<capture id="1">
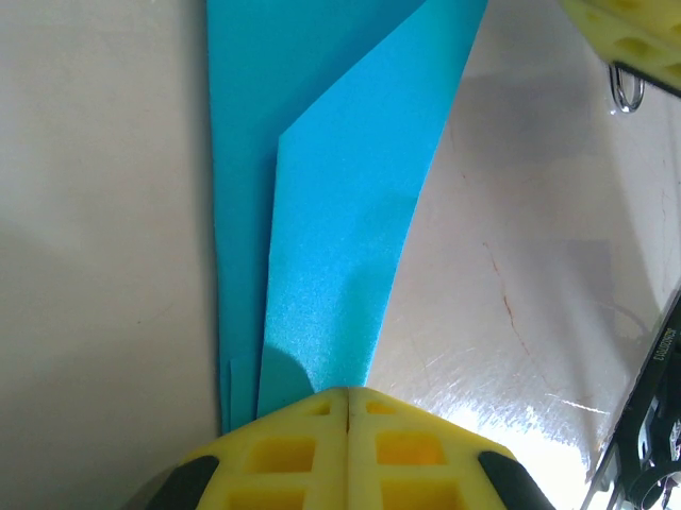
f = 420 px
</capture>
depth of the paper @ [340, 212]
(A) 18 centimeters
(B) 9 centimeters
B
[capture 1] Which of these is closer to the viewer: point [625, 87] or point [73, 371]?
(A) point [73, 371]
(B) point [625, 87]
A
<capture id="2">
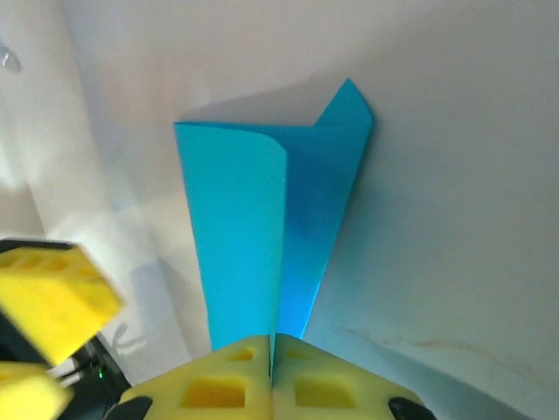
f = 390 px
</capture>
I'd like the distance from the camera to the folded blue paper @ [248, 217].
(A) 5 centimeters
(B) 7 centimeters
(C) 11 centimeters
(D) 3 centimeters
C
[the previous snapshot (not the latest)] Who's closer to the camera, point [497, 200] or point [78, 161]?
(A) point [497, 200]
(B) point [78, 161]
B
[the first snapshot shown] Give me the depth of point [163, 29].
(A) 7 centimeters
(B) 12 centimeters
A
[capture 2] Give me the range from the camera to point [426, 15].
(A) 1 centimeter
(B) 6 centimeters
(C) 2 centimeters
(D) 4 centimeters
B
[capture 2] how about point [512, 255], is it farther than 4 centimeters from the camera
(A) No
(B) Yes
B
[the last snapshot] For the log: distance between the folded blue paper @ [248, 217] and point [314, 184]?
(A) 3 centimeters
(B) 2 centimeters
A
